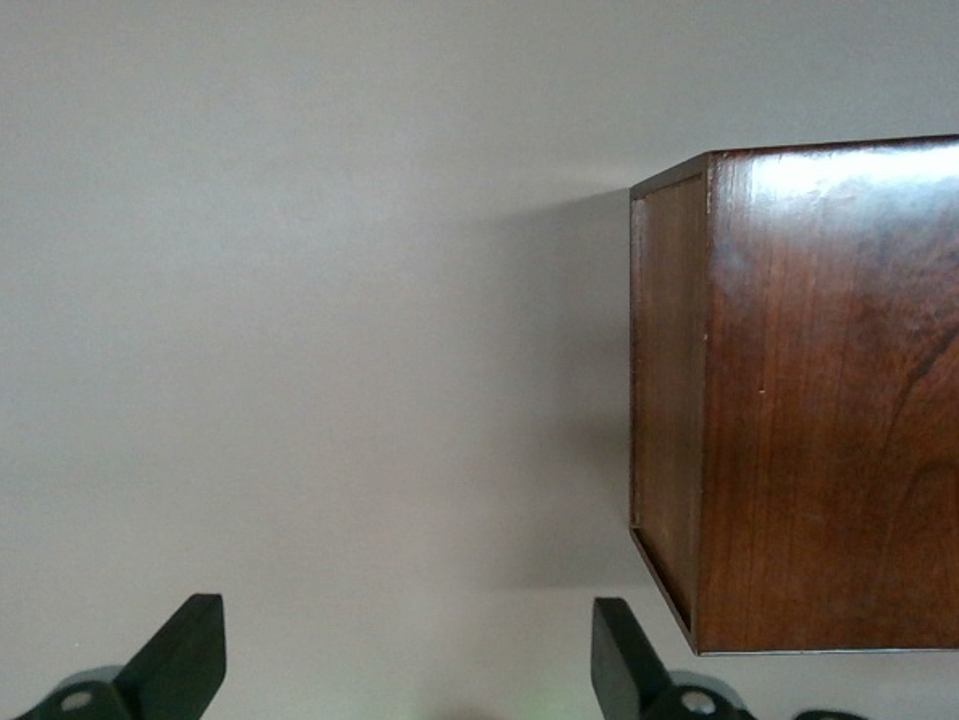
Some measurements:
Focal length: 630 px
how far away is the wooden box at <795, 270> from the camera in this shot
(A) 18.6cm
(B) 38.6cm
(B) 38.6cm
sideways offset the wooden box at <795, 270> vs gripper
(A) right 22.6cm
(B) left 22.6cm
(A) right 22.6cm
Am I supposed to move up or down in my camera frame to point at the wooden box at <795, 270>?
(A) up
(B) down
(A) up
